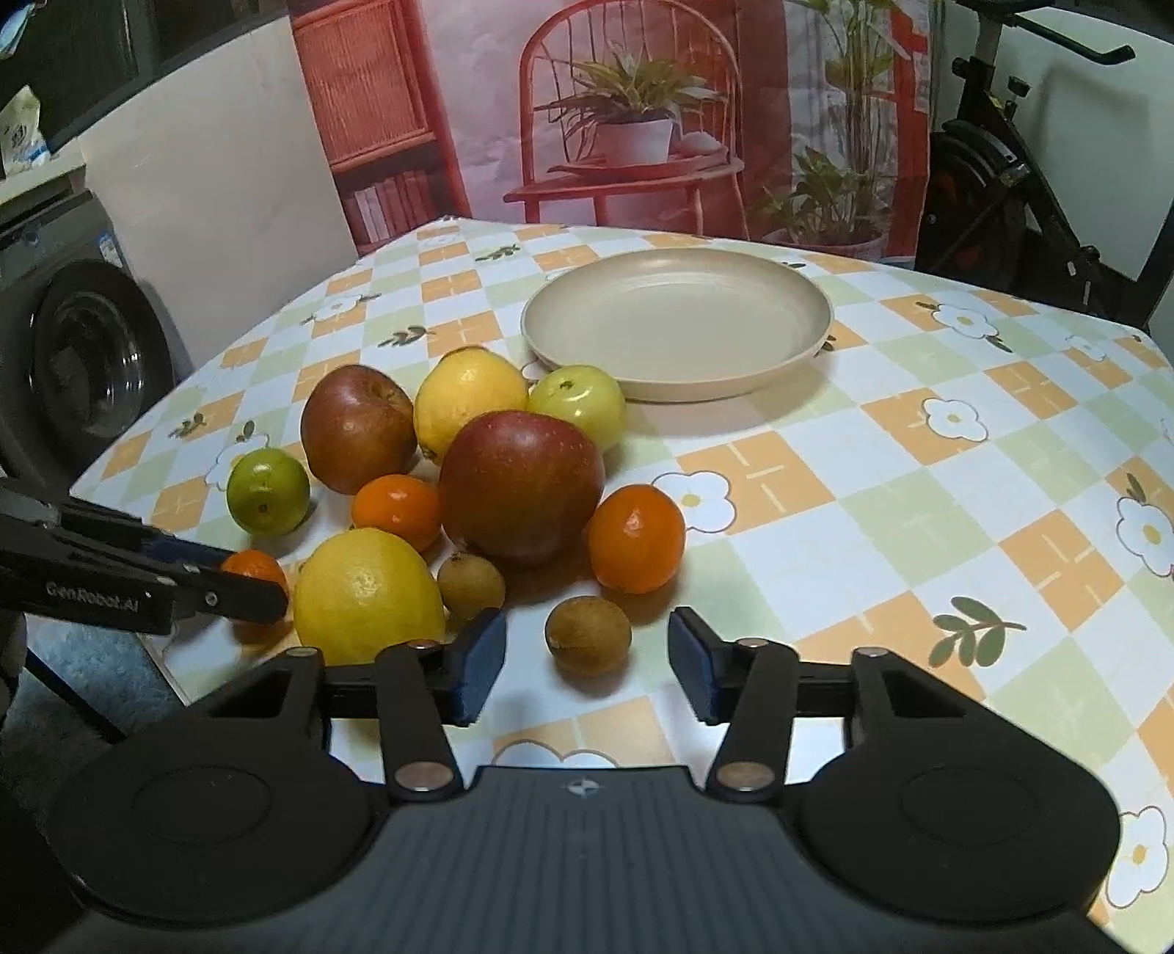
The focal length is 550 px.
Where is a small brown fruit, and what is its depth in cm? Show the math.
Position in the image: (587, 635)
Opposite edges: (545, 637), (632, 637)
Size in pixels = 632 − 545 = 87 px
Physical size ≈ 2.9 cm
Depth = focal length × physical size ÷ size in pixels = 550 × 2.9 ÷ 87 = 18.3 cm
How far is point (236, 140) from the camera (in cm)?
85.2
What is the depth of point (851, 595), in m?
0.191
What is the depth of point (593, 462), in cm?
20.5
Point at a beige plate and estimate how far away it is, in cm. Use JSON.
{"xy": [678, 323], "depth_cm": 34.9}
